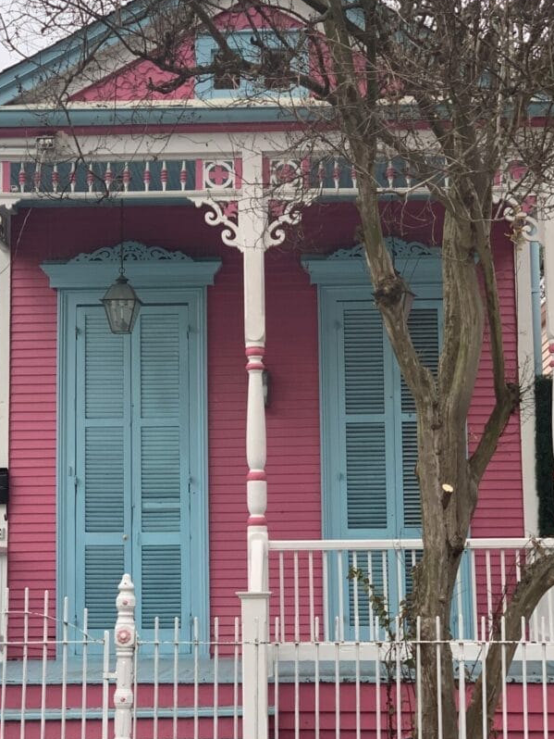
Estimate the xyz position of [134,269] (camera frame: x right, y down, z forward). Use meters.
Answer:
(-1.22, -0.86, 10.73)

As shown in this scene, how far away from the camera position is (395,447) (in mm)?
10544

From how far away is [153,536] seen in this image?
34.2ft

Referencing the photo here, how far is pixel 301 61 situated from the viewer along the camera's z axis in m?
7.82

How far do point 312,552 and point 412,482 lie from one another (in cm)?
170

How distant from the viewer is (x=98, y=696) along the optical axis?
28.2 ft

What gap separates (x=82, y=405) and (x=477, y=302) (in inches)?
179

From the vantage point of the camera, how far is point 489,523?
10.5 meters

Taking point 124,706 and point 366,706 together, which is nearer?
point 124,706

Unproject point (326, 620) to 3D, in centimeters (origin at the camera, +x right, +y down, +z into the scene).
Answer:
(34, 169, 845)

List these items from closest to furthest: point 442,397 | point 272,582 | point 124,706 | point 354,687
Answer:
point 124,706 < point 442,397 < point 354,687 < point 272,582

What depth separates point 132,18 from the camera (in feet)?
27.8

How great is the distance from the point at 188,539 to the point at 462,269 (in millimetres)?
4209

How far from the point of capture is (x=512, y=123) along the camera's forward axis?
6.34 metres

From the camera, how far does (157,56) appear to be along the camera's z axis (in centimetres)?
796

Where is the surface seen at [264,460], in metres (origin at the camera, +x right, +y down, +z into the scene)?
(-0.09, 0.65, 8.96)

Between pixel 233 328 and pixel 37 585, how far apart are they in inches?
107

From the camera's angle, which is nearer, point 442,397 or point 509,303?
point 442,397

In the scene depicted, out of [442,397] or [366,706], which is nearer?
[442,397]

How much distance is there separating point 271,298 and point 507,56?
4.80 metres

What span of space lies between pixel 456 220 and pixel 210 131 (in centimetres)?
270

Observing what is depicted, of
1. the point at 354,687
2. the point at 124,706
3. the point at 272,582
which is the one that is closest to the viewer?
the point at 124,706

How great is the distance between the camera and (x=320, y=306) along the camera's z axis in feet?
35.0
